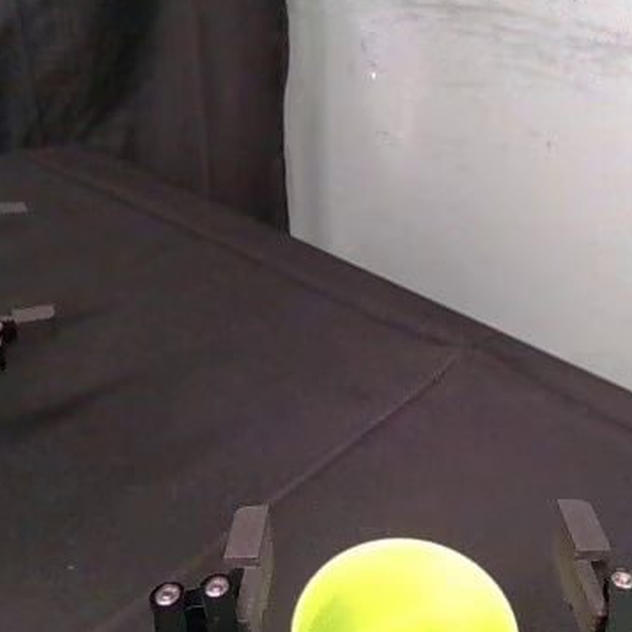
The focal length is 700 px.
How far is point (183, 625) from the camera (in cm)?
14.7
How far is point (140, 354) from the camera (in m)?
0.458
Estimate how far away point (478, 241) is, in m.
0.812
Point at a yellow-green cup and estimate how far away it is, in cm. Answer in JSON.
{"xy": [404, 625], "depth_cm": 23.3}
